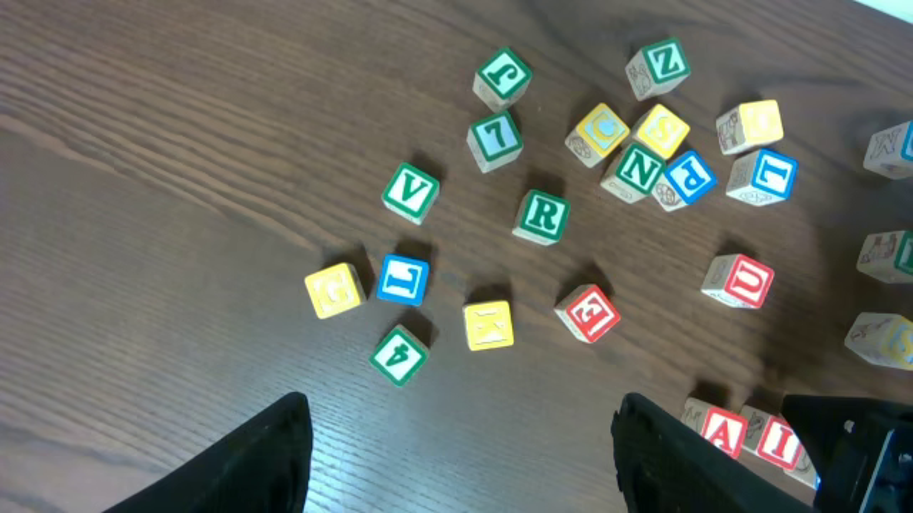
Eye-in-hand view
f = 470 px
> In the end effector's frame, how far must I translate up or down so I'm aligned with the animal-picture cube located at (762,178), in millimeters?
down: 23
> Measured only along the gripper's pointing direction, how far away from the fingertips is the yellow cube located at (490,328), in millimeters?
190
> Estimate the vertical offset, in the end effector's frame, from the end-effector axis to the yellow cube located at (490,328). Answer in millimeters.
down: 109
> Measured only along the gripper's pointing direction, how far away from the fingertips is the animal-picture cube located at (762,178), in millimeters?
252
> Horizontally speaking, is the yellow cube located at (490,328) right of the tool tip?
Yep
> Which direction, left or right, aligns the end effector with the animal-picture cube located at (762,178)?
right
